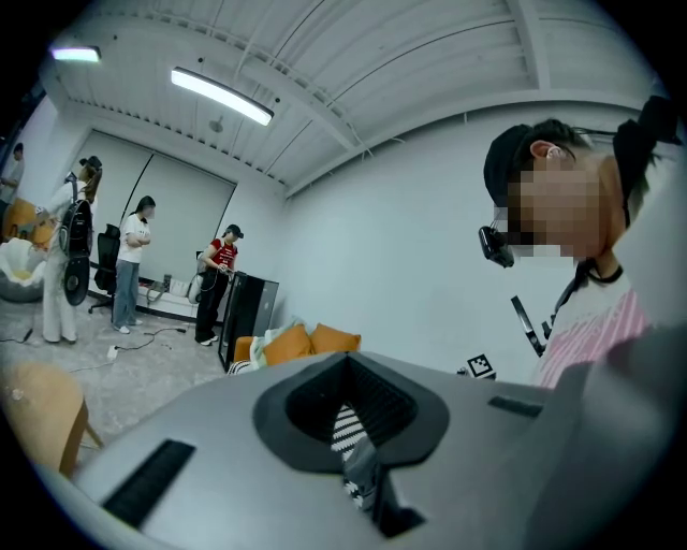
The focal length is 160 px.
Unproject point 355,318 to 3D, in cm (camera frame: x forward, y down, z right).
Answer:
(114.8, 33.4, 9.5)

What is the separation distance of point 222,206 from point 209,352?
2112 mm

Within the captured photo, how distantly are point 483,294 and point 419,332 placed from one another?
39.2 centimetres

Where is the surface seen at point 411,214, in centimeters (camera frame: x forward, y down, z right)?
(103.6, -40.4, 47.6)

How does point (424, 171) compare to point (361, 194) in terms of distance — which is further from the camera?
point (361, 194)

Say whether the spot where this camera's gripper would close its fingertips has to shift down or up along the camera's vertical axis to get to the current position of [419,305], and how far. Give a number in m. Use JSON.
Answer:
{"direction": "down", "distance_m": 0.136}

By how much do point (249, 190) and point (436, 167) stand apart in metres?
2.613

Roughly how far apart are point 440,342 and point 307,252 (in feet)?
5.101

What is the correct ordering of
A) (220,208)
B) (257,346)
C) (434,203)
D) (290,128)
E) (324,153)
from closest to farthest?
1. (434,203)
2. (257,346)
3. (290,128)
4. (324,153)
5. (220,208)

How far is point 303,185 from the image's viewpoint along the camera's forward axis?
225.6cm

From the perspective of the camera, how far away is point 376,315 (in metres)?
1.042

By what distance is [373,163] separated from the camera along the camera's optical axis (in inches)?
57.04

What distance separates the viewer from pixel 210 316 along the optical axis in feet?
5.173

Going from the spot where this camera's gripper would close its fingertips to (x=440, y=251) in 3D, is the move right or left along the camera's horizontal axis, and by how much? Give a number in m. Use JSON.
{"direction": "right", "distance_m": 0.559}

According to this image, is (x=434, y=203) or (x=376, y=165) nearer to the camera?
(x=434, y=203)

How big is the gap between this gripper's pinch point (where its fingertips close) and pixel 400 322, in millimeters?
907

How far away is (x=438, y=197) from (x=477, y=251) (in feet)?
1.479

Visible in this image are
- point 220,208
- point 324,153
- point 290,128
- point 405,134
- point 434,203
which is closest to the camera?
point 434,203

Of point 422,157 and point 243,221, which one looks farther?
point 243,221

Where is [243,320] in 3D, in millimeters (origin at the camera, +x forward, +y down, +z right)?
(1336, 448, -926)

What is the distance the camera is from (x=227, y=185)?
6.933 ft

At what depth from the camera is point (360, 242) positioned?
1.308m

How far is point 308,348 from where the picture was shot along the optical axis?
0.926 meters

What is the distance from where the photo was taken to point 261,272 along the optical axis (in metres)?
2.425

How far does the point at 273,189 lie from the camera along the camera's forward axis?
251.6 cm

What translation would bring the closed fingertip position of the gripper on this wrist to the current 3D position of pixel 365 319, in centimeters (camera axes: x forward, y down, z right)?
(98.2, 27.3, 15.0)

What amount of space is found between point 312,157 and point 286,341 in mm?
2188
